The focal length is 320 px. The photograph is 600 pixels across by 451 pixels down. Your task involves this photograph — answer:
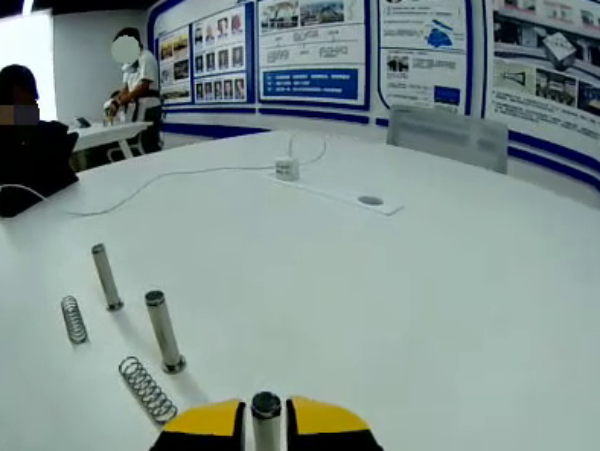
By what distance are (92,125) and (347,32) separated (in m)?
2.577

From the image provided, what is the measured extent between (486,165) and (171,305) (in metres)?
1.039

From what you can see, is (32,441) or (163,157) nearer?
(32,441)

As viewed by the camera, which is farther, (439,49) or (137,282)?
(439,49)

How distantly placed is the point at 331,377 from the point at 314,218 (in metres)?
0.256

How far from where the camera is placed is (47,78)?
299.5cm

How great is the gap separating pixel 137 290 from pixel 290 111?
8.842 feet

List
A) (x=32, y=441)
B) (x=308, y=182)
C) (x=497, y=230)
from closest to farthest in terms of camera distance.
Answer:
(x=32, y=441)
(x=497, y=230)
(x=308, y=182)

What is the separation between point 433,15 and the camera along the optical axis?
1660mm

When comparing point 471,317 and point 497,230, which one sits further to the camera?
point 497,230

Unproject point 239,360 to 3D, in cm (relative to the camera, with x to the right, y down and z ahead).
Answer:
(-3.8, 8.8, 19.5)

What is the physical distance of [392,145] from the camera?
1.052m

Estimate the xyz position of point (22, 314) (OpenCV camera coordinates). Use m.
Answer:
(-0.253, 0.078, 0.204)

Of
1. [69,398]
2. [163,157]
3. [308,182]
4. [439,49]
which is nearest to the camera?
[69,398]

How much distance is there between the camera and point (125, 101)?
7.255ft

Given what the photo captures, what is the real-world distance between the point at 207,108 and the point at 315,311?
3.678 meters

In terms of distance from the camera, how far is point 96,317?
0.218 metres

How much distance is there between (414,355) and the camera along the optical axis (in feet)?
0.662

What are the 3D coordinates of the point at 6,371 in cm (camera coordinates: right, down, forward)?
(-21.5, 10.5, 14.4)

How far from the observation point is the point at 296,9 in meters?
2.291

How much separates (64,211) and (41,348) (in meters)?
0.359

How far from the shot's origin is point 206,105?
11.338 ft

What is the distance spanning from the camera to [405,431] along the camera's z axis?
0.478 feet
